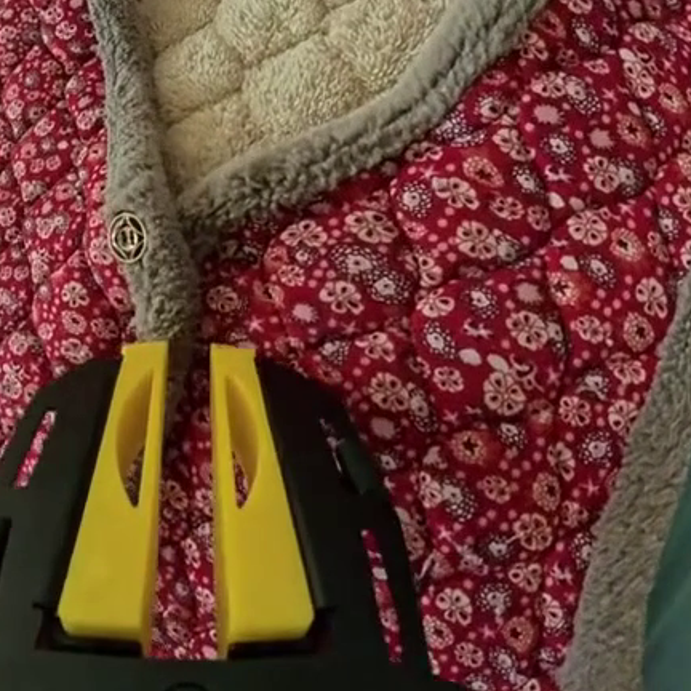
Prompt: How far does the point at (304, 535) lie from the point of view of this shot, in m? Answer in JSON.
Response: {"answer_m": 0.072}

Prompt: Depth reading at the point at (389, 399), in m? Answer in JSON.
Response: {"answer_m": 0.145}

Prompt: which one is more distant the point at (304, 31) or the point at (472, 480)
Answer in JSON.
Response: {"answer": "point at (304, 31)"}

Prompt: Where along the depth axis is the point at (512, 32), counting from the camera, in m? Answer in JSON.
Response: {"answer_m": 0.126}

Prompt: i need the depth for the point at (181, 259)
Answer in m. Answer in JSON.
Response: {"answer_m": 0.151}

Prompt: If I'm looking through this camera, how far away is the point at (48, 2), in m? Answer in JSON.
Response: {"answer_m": 0.165}

